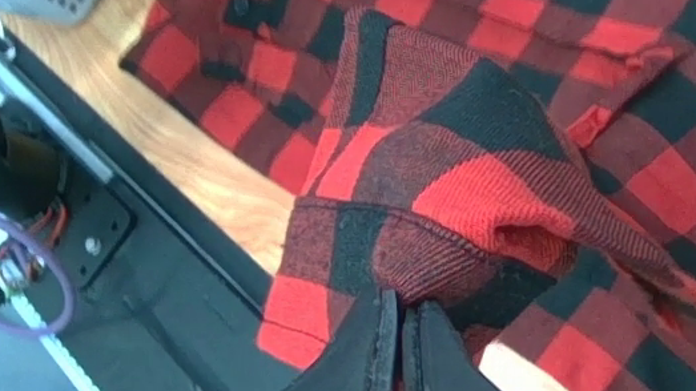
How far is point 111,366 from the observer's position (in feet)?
1.994

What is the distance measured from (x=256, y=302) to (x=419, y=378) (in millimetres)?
474

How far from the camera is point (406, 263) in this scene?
14.2cm

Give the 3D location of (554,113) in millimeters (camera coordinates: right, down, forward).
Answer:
(119, -47, 485)

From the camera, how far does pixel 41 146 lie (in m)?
0.665

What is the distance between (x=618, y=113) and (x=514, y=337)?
13.4 centimetres

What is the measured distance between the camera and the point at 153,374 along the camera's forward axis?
0.589 meters

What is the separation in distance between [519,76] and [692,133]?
0.378ft

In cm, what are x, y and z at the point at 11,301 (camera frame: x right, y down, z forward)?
(-25.7, 8.2, 67.7)

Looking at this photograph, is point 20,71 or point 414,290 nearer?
point 414,290

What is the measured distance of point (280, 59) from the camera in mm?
604

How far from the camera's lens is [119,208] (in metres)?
0.646

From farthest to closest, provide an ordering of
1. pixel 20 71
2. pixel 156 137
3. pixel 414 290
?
pixel 20 71 → pixel 156 137 → pixel 414 290

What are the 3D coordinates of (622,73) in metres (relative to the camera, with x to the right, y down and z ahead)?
(0.152, -0.067, 0.466)

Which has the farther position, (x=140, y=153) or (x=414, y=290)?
(x=140, y=153)

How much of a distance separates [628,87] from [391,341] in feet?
1.215

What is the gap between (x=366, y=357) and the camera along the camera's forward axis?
109 mm

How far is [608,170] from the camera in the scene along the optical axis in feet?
1.480

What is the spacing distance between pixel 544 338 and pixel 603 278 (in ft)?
0.148

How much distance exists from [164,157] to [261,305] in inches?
6.00

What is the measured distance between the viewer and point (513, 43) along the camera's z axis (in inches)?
20.40

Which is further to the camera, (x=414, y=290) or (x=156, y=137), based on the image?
(x=156, y=137)

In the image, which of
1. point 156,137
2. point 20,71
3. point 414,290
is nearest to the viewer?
point 414,290
